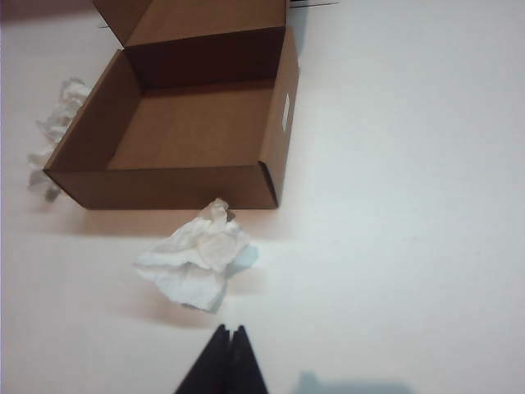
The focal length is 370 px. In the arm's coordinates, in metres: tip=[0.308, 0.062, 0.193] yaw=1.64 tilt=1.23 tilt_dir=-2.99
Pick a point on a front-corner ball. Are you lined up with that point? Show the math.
Front-corner ball: pixel (197, 258)
Going straight down, the gripper lands: below the picture
Error right in the picture ≈ -0.081 m
Error up in the picture ≈ 0.110 m
Picture right, in the arm's axes = (cos(yaw), sin(yaw)) = (cos(1.64), sin(1.64)) = (-0.069, 0.998)
Picture up, in the arm's axes = (-sin(yaw), cos(yaw)) = (-0.998, -0.069)
Move = error right · picture right + error up · picture up = -0.081 · (-0.069, 0.998) + 0.110 · (-0.998, -0.069) = (-0.104, -0.088) m
Target = tip + move = (0.308, 0.062) + (-0.104, -0.088) = (0.204, -0.026) m
Distance to move = √((-0.104)² + (-0.088)²) = 0.136 m
Lined up (within 0.02 m)? 0.136 ≥ 0.02, so no
